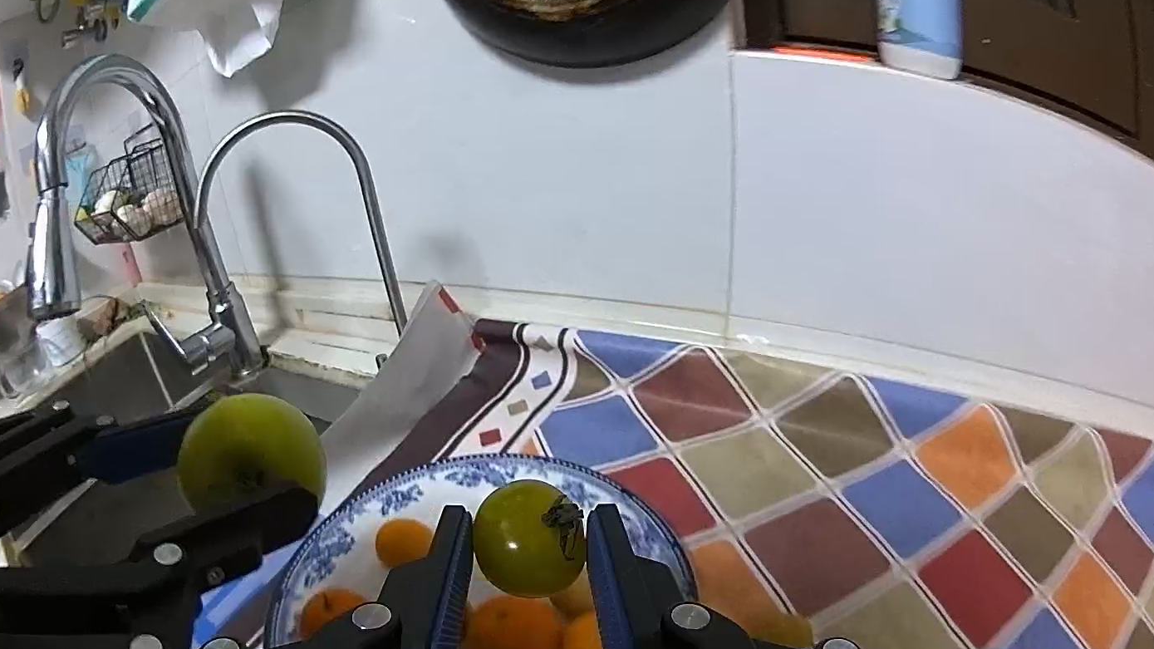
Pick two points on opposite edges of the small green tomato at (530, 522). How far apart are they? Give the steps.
Real span ≈ 2.9 cm
Edge pixels: (530, 479), (530, 597)
Span in pixels = 597 - 479 = 118 px
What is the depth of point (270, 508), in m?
0.12
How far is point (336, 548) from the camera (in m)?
0.27
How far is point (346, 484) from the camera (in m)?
0.34
